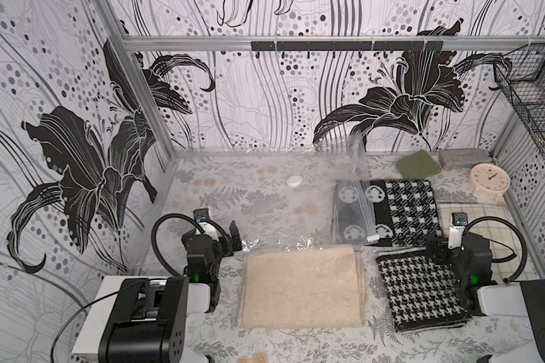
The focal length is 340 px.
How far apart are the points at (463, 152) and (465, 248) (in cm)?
56.0
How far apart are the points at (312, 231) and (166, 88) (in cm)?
63.4
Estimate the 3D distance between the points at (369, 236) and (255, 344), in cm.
38.9
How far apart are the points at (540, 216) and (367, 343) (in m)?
0.666
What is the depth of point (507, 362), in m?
0.610
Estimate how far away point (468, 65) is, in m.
1.018
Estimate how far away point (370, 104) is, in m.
1.126
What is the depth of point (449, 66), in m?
1.018
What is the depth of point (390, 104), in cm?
112.3
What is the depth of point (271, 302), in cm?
85.2
